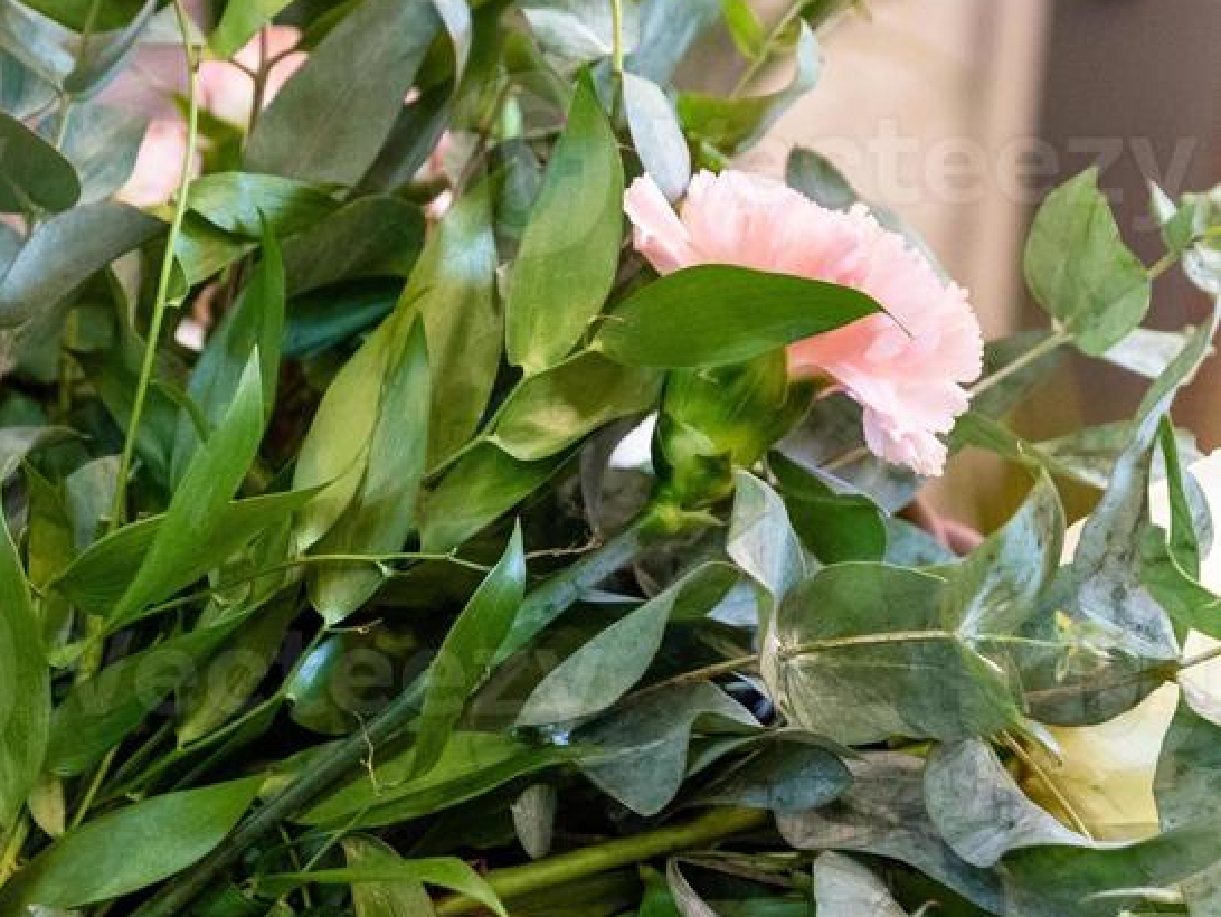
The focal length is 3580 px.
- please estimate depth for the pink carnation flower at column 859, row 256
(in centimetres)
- It's 66.8 centimetres away.
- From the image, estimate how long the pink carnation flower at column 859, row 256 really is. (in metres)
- 0.075 metres end to end.
